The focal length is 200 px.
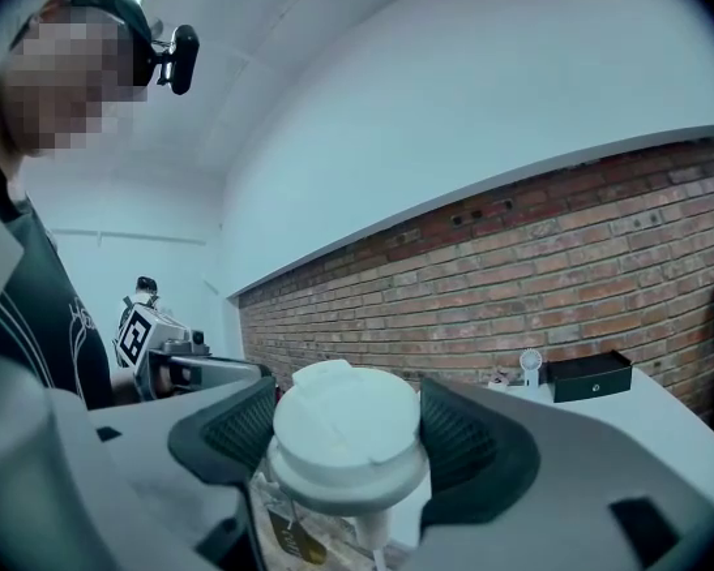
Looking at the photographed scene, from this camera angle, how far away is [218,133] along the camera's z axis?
60.17 inches

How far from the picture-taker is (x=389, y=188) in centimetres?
70.5

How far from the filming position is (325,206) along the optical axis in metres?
0.926

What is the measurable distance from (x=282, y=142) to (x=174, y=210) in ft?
5.386

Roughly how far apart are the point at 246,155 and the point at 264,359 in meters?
2.145

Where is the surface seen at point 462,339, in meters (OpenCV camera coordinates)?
(0.390, 0.201, 0.671)

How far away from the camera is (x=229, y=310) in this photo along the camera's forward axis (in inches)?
78.36

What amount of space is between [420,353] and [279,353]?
1153mm

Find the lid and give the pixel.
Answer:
(347, 430)

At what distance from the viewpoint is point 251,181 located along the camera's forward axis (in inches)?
61.79

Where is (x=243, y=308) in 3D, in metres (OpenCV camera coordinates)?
(-1.246, 0.257, 1.975)

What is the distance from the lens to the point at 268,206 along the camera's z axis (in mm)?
1312

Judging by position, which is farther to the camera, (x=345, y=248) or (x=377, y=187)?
(x=345, y=248)

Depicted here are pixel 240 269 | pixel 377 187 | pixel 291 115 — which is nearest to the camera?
pixel 377 187

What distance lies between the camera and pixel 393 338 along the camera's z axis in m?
0.855

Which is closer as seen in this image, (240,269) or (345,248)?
(345,248)

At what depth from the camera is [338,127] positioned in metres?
0.875

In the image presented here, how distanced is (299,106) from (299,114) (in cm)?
10.1
